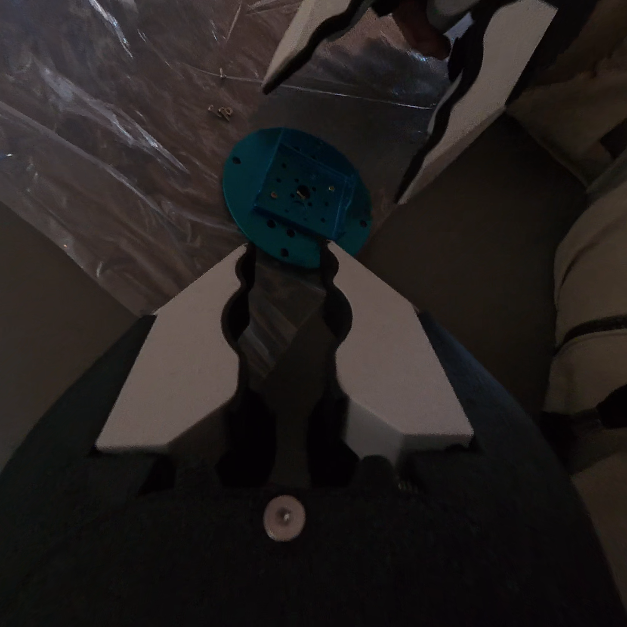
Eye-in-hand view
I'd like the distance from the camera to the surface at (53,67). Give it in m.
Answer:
around 0.126 meters
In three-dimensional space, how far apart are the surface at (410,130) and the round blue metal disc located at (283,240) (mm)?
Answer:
around 132 millimeters
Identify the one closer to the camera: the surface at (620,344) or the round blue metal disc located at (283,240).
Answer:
the round blue metal disc located at (283,240)
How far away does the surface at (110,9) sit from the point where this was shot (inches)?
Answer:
around 5.6 inches
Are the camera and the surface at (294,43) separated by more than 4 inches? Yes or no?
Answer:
yes
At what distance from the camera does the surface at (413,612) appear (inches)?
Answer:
around 1.8 inches
